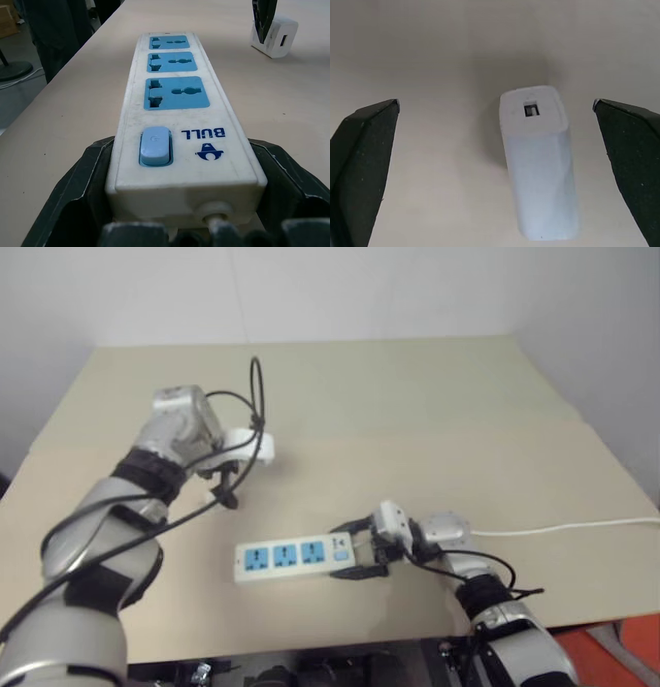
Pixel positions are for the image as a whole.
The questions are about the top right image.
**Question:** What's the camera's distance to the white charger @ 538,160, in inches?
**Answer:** 4 inches

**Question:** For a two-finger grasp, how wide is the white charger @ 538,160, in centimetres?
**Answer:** 2 centimetres

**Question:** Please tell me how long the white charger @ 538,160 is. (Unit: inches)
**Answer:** 2 inches

